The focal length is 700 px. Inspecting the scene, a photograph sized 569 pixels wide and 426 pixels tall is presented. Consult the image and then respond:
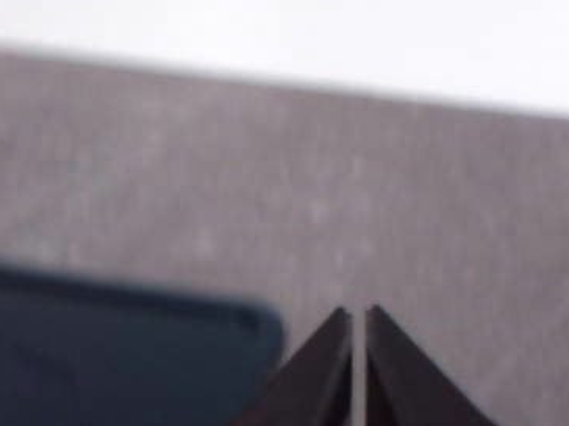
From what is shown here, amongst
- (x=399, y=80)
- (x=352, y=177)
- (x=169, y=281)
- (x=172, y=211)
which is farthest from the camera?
(x=399, y=80)

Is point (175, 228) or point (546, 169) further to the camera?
point (546, 169)

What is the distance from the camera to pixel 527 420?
0.328 m

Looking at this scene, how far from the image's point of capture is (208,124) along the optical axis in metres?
0.633

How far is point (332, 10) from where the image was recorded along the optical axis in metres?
0.703

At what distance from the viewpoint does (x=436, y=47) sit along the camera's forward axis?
2.283ft

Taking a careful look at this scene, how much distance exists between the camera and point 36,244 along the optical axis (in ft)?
1.451

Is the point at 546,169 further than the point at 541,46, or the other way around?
the point at 541,46

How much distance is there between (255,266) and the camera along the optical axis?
1.422 feet

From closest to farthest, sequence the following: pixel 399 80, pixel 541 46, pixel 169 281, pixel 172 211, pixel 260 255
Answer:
pixel 169 281
pixel 260 255
pixel 172 211
pixel 541 46
pixel 399 80

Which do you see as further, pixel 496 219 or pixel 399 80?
pixel 399 80

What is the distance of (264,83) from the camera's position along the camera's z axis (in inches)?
29.02

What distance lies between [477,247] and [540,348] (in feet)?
0.335

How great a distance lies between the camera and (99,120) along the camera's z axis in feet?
2.047

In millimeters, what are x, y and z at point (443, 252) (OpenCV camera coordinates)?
(103, 26, 454)

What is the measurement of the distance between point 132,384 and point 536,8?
525 millimetres

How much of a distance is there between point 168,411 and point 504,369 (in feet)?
0.543

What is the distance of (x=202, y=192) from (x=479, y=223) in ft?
0.651

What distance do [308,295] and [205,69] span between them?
0.422m

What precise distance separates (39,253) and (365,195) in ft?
0.728

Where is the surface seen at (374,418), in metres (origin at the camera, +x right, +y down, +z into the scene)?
(0.013, 0.029, 0.100)

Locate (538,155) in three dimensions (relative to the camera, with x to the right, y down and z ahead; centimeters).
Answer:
(22.4, -5.0, 60.5)

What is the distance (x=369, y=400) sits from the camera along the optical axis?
4.05 inches
